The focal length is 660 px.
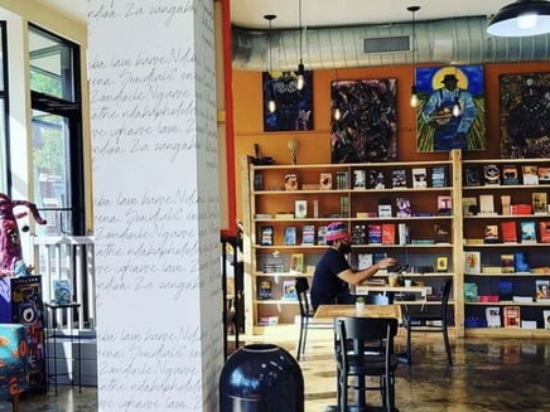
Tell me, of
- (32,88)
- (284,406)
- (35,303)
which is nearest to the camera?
(284,406)

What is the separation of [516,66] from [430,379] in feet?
15.6

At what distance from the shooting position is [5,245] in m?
6.21

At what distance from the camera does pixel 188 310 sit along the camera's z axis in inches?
126

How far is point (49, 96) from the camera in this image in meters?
7.82

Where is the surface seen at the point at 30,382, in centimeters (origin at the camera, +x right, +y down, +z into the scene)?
(-230, 166, 617)

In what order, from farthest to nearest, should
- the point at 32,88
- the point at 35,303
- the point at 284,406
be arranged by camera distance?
the point at 32,88, the point at 35,303, the point at 284,406

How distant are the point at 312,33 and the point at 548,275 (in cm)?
453

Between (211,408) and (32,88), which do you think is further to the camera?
(32,88)

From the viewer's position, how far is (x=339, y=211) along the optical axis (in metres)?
9.48

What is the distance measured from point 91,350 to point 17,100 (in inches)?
111

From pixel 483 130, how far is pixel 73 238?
5670 millimetres

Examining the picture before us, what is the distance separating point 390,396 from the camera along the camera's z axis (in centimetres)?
497

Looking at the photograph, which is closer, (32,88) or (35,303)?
(35,303)

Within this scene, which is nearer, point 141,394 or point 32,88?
point 141,394

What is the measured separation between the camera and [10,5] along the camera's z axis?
22.6 feet

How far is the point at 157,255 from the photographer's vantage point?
128 inches

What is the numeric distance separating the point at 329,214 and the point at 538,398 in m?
4.17

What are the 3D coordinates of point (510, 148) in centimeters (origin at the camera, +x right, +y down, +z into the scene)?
(320, -79, 911)

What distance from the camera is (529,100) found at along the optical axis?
9102 mm

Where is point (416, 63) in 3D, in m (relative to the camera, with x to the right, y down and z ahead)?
(1.81, -1.82, 8.55)

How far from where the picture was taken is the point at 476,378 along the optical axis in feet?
22.1

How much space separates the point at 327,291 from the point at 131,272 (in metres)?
3.82
